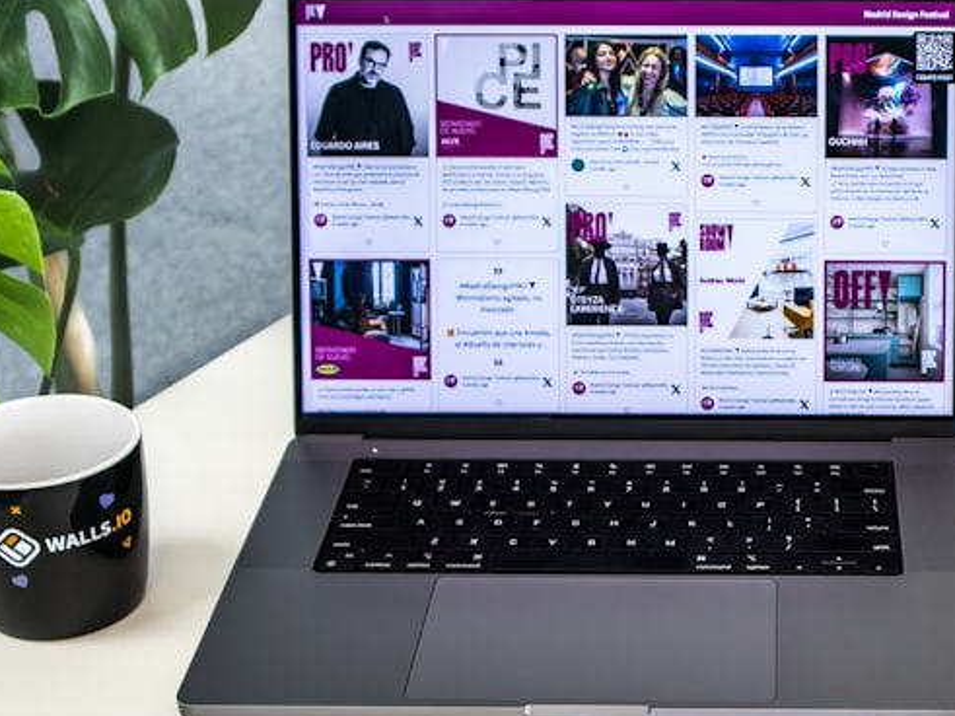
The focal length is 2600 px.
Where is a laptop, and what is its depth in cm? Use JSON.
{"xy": [621, 362], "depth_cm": 131.5}
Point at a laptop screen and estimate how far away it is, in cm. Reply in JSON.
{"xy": [627, 201], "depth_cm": 130.7}
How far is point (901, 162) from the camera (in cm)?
130.0
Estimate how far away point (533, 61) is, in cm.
130.2
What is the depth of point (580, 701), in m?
1.133
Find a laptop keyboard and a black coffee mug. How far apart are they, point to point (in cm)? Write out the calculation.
Laptop keyboard: pixel (611, 518), depth ≈ 124.9 cm
Black coffee mug: pixel (35, 514), depth ≈ 115.8 cm
Difference across the image ≈ 25.5 cm
Depth difference = 124.9 − 115.8 = 9.1 cm
Total distance = √(difference across the image² + depth difference²) = √(25.5² + 9.1²) = 27.1 cm
